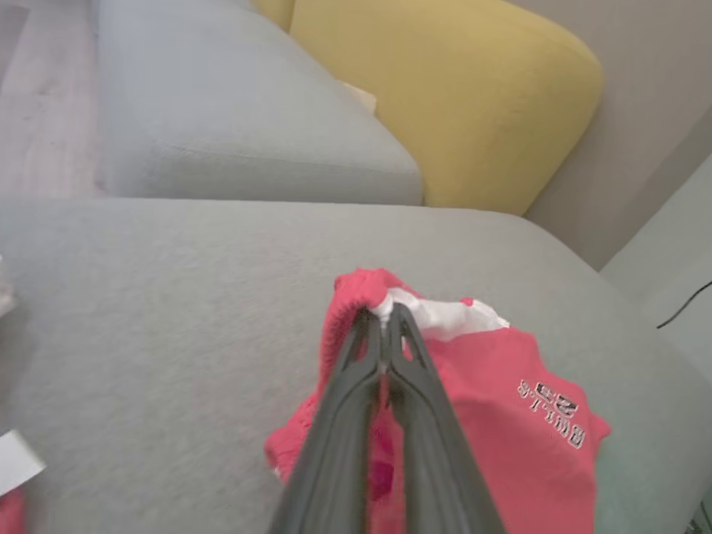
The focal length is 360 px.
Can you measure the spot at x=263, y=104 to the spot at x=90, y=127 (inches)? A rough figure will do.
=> 30 in.
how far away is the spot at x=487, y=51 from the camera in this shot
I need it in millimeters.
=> 718 mm.
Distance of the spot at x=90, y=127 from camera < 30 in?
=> No.
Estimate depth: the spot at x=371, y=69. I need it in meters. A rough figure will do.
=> 1.03 m.
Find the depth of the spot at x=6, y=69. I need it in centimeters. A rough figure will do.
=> 120 cm.
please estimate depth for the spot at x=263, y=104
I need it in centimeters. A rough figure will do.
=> 68 cm.
